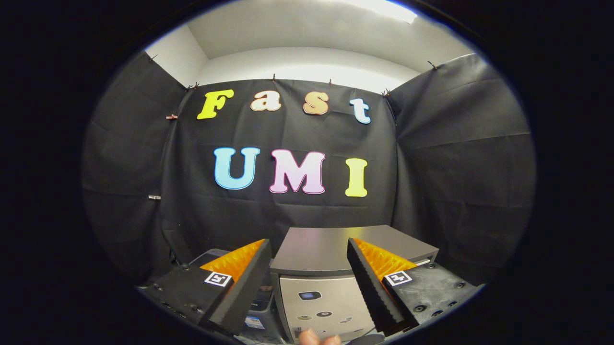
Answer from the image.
<question>closer one? the point at (273, 116) / the point at (211, 202)</question>
<answer>The point at (211, 202).</answer>
<question>i need the depth for the point at (360, 136)
I need it in mm.</question>
<answer>1102 mm.</answer>
<question>Has the point at (267, 111) got more than 500 mm of space between it and the camera?</question>
<answer>Yes.</answer>
<question>Find the depth of the point at (177, 180). I need it in mm.</question>
<answer>831 mm.</answer>
